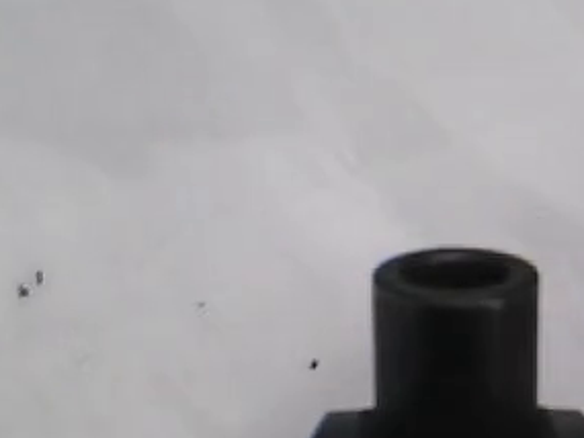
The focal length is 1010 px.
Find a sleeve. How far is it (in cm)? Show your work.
Position in the image: (460, 363)
Edge pixels: (376, 422), (539, 422)
Apparent size = 539 - 376 = 163 px
Physical size: about 1.8 cm
Depth = focal length * physical size / apparent size = 1010 * 1.8 / 163 = 11.2 cm
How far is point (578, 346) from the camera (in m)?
0.51
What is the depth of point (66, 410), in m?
0.30
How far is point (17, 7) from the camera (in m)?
0.40
